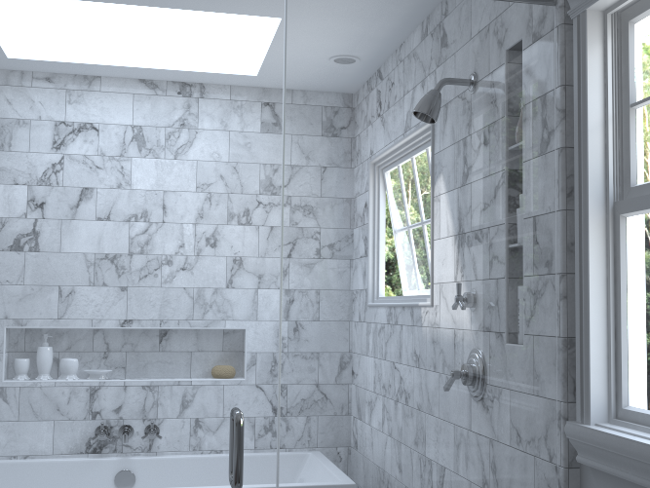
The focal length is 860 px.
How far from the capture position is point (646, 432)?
6.18 ft

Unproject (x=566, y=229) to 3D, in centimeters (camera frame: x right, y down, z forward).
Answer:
(62, -4, 218)

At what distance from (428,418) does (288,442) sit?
1.17m

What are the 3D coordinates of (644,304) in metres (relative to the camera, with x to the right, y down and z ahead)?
(1.78, 0.34, 4.74)

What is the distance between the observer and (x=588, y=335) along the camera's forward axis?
207 cm

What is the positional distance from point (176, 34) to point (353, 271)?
8.01 feet

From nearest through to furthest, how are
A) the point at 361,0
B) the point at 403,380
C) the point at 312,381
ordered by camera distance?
the point at 403,380
the point at 312,381
the point at 361,0

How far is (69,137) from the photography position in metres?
6.74

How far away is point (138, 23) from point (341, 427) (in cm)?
363

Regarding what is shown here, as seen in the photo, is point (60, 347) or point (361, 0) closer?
point (60, 347)

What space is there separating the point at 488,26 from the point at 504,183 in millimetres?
1383

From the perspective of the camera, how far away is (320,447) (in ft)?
20.0

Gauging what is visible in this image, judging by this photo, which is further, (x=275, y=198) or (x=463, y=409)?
(x=275, y=198)

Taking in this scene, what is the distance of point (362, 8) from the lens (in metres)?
6.74

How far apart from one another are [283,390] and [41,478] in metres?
1.68

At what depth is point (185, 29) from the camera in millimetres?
7200

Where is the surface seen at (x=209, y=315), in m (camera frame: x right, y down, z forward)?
(-0.84, 0.51, 6.28)

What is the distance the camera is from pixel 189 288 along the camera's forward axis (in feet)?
20.8

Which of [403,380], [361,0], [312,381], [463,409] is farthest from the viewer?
[361,0]

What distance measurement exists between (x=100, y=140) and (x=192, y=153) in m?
0.70

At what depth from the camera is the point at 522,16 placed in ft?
20.7

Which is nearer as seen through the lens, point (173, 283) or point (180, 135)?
point (173, 283)

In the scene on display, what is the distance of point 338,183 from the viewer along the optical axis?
713 cm
